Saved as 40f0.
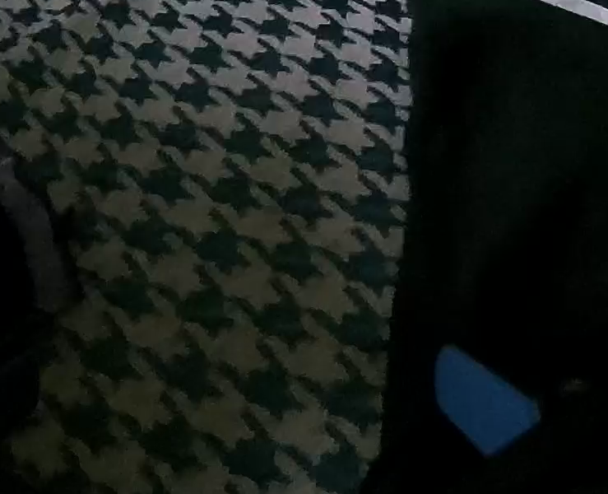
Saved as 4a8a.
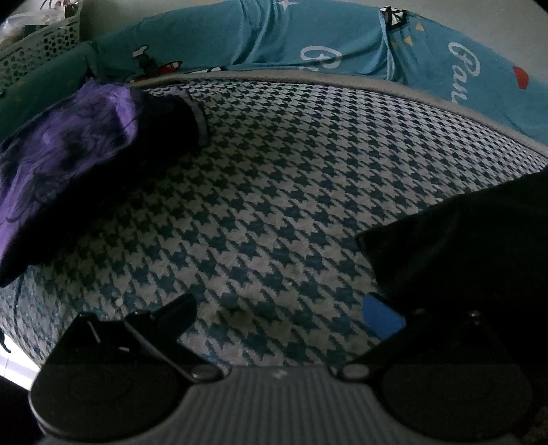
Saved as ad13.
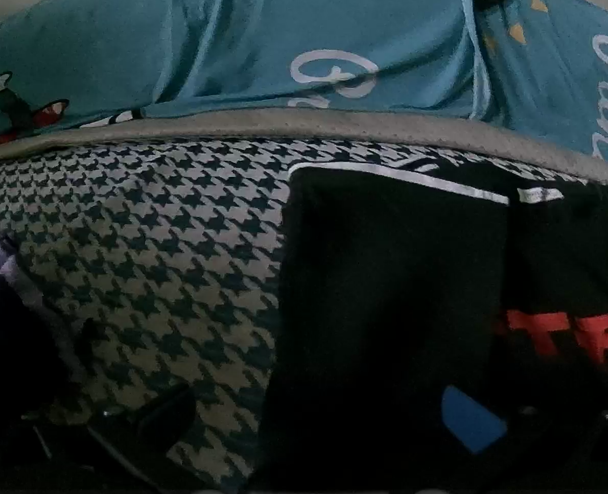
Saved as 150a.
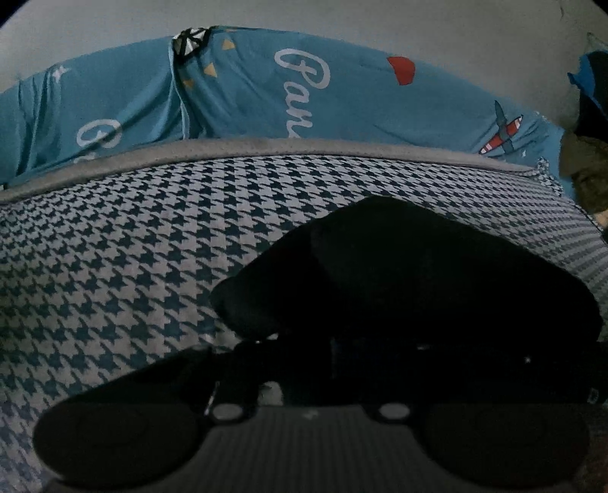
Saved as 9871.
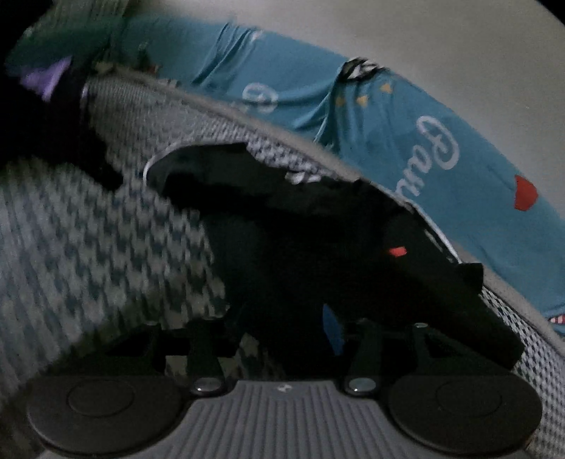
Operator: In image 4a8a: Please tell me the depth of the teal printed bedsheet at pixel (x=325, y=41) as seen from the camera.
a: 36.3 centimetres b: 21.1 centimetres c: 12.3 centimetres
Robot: a
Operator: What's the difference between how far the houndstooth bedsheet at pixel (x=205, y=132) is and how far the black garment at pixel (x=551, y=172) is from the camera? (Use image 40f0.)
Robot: 3.1 centimetres
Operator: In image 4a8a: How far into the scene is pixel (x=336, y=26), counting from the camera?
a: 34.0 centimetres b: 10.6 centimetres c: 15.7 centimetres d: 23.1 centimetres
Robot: a
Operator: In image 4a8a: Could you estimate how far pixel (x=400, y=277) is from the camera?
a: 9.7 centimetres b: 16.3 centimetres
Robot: b
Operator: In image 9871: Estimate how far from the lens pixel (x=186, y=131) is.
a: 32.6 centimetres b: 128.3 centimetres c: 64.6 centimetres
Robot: a
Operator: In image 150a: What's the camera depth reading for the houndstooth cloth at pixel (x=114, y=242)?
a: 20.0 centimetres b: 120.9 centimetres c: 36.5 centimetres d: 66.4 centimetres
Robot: a
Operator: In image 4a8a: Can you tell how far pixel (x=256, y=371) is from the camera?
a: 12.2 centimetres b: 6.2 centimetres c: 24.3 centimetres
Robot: b
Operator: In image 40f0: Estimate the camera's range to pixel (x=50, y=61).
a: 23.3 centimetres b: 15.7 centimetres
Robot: a
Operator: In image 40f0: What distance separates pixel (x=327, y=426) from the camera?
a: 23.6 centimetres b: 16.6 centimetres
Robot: b
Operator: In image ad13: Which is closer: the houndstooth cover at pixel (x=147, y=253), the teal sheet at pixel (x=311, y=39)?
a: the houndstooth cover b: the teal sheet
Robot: a
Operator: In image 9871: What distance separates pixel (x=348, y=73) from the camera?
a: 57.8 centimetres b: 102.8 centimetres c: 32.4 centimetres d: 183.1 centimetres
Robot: c
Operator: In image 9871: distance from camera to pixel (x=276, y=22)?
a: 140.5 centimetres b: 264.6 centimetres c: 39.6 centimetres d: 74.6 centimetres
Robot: c
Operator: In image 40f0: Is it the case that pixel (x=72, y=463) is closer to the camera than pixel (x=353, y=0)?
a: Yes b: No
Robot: a
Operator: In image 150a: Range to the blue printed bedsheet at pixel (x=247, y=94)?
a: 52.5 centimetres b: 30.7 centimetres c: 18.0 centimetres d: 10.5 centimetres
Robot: b
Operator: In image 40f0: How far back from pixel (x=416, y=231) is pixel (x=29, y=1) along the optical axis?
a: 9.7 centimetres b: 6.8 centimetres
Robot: b
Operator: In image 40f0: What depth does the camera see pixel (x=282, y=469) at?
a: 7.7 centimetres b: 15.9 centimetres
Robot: b
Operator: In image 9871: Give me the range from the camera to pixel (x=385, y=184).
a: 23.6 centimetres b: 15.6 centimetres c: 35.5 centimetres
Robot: c
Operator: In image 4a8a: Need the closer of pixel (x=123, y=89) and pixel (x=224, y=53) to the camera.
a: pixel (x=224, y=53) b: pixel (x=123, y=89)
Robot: b
